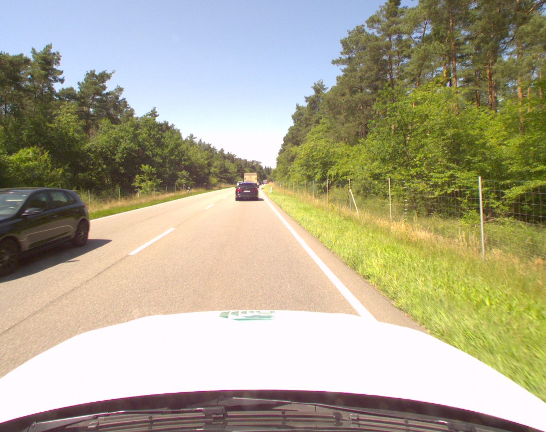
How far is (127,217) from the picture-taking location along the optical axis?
14674mm

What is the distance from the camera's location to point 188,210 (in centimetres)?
1844

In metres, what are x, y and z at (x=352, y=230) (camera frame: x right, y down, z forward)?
(2.33, 0.39, 10.73)

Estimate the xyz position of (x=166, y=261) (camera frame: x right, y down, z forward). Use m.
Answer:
(-2.10, 0.87, 6.68)

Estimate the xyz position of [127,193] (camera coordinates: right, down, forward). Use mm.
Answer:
(-17874, -2726, 40488)

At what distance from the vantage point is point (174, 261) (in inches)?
263

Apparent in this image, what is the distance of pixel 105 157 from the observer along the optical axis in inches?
1512

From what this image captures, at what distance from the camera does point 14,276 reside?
18.1 ft

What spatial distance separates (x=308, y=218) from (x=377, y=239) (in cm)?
434

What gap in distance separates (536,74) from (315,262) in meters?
9.79

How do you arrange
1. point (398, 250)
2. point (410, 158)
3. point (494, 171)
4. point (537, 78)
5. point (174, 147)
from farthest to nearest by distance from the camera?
point (174, 147), point (410, 158), point (494, 171), point (537, 78), point (398, 250)

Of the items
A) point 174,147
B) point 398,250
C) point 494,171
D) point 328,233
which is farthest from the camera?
point 174,147

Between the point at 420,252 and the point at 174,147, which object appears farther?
the point at 174,147

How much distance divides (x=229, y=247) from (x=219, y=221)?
17.7 feet

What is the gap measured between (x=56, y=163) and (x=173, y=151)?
99.5 ft

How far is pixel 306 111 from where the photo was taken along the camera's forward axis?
7061 centimetres

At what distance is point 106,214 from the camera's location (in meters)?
9.69

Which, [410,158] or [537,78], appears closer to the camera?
[537,78]

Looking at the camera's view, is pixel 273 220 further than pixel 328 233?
Yes

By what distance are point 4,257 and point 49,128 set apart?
1189 inches

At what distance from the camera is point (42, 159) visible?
75.4 feet

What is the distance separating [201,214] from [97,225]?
7194 millimetres

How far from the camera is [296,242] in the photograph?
878 centimetres
